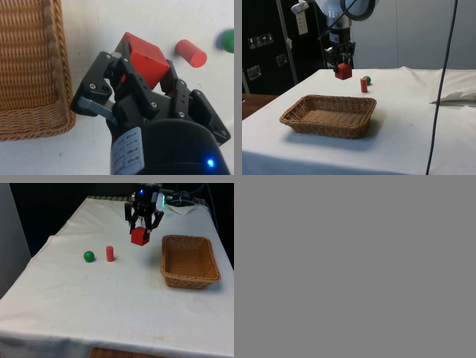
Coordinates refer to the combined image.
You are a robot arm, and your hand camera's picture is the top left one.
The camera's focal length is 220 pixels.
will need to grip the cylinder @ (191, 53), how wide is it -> The cylinder @ (191, 53) has a width of 2.7 cm.
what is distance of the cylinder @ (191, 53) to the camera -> Relative to the camera, the cylinder @ (191, 53) sits at a depth of 36.4 cm.
